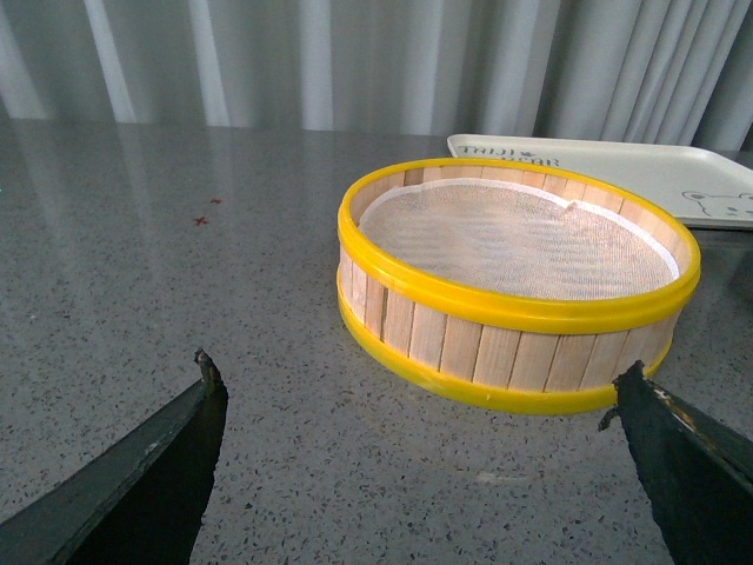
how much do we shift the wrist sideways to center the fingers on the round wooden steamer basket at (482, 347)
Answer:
0.042 m to the right
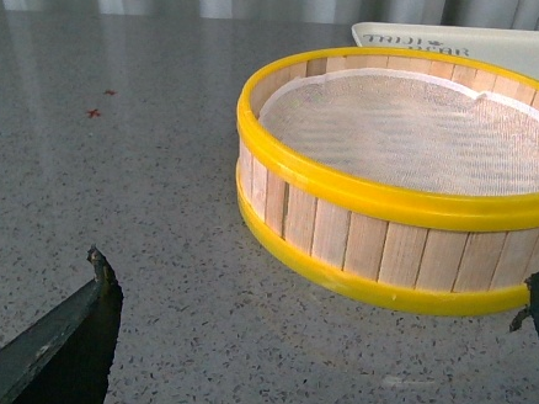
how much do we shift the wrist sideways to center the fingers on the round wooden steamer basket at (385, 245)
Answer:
0.041 m to the right
